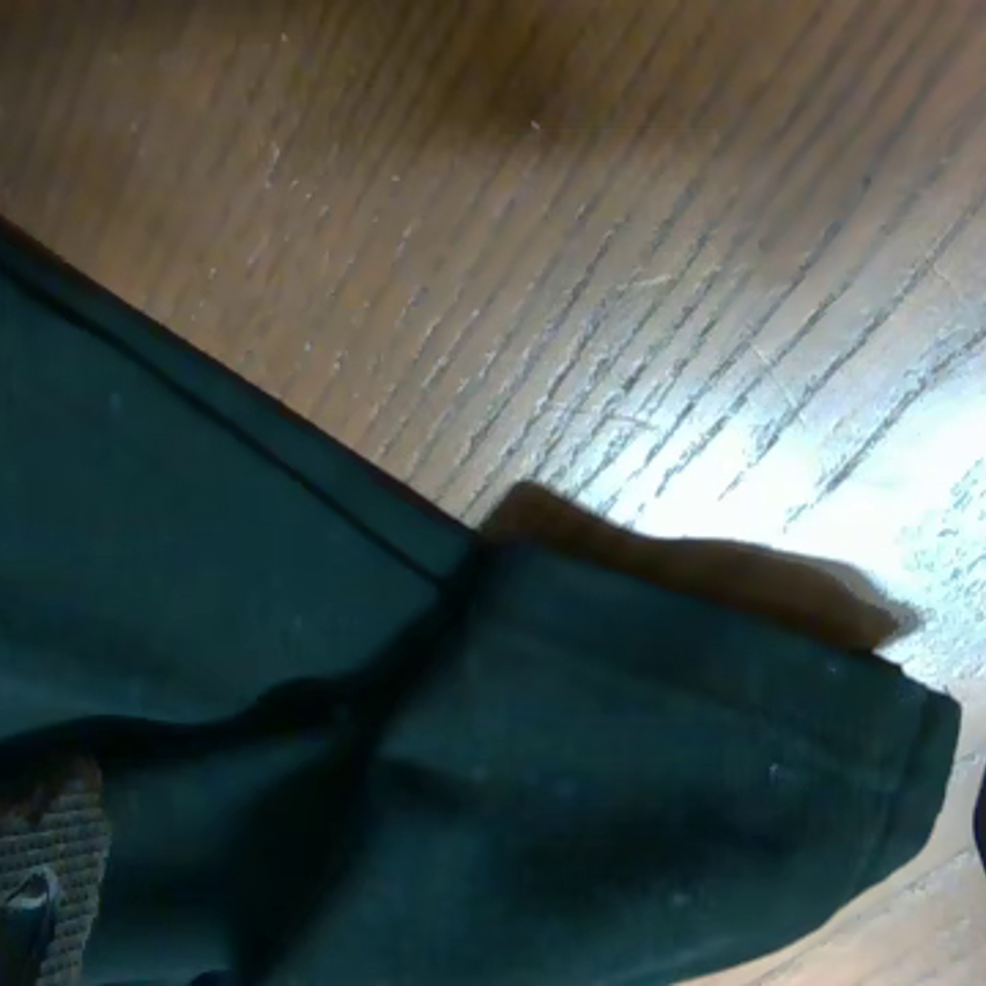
Query: Is the gripper's aim off the black garment @ (x=551, y=781) by no more than 3 centimetres?
(A) No
(B) Yes
Result: A
Query: the depth at the black garment @ (x=551, y=781)?
(A) 8.0 centimetres
(B) 69.0 centimetres
(C) 33.7 centimetres
(D) 16.5 centimetres
Result: D
